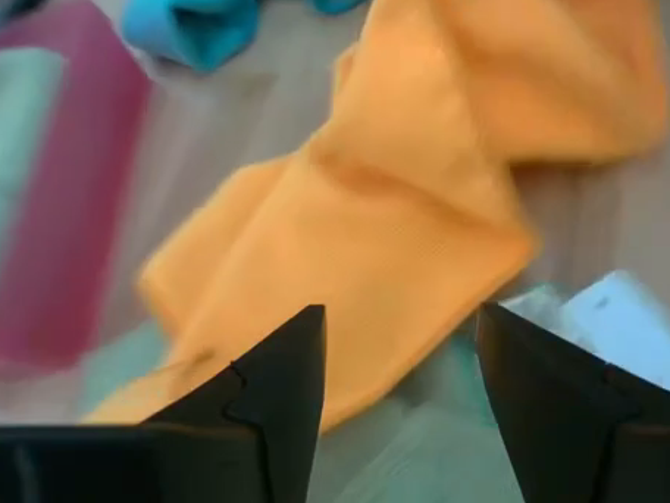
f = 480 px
[request] Left/right offset of the sage green towel at (6, 81) with respect to the end effector? (Unit: millimetres) Format: JSON Use signs: + is right.
[reply] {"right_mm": -254}
[request] sideways + vertical offset from gripper axis to the white care tag at (632, 334)
(Unit: millimetres) Format: JSON Positive means right and down.
[reply] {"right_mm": 90, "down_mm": 35}
[request] What advance is still needed to bring the fingertips level with the white care tag at (632, 334)? (Unit: millimetres) Format: JSON
[reply] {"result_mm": 57}
[request] how about the sage green towel at (6, 81), up or down from the tool axis in the gripper cam? Format: JSON
[reply] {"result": "up"}
[request] Say the depth of the sage green towel at (6, 81). (Unit: millimetres) Format: JSON
[reply] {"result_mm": 322}
